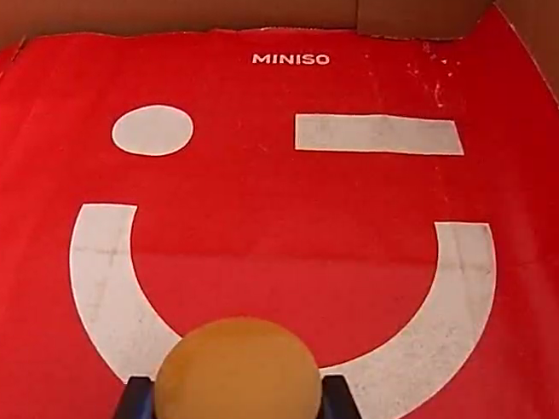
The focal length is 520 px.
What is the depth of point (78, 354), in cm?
14.0
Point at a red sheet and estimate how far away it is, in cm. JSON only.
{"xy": [532, 393], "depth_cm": 12.1}
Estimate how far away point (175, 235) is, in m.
0.17
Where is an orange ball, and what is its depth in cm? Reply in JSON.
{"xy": [238, 397], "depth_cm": 11.1}
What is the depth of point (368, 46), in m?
0.23
